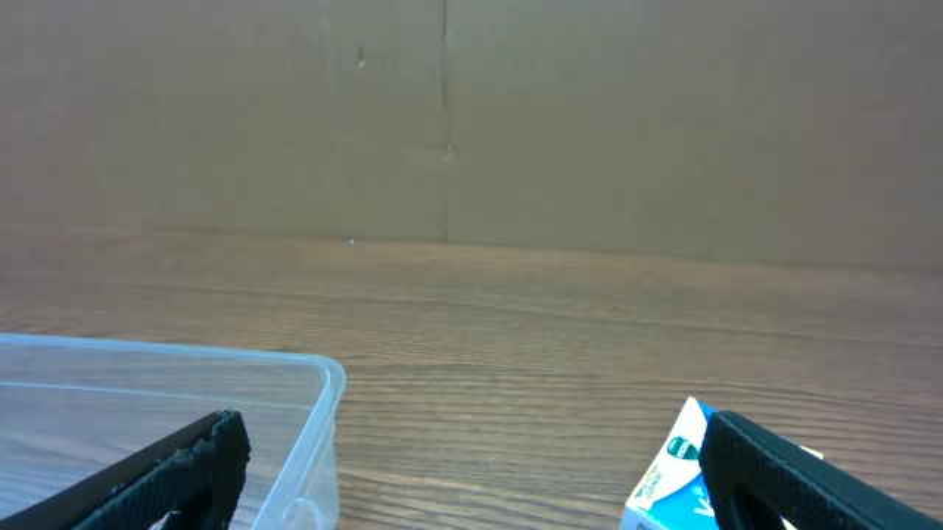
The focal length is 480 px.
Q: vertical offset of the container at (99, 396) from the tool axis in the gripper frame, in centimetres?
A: down: 12.2 centimetres
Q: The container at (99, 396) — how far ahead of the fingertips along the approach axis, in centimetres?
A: about 15.4 centimetres
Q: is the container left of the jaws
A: yes
